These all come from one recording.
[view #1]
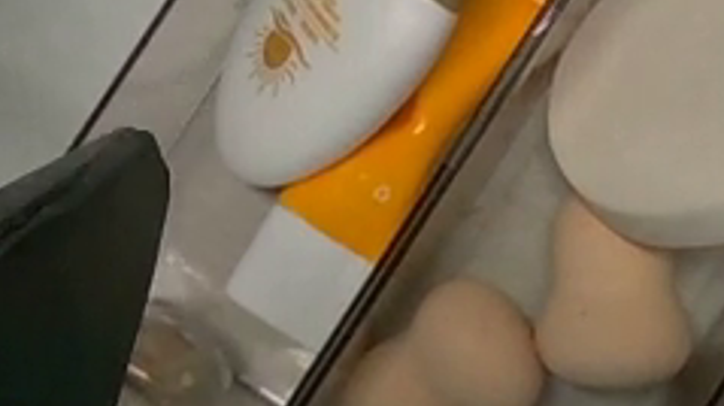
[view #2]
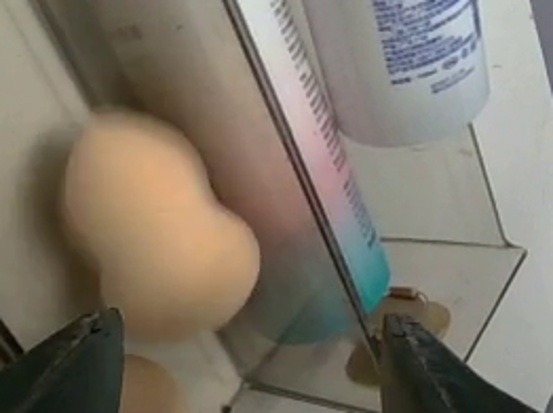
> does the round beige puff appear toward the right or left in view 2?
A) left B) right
A)
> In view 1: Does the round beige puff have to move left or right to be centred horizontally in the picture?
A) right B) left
B)
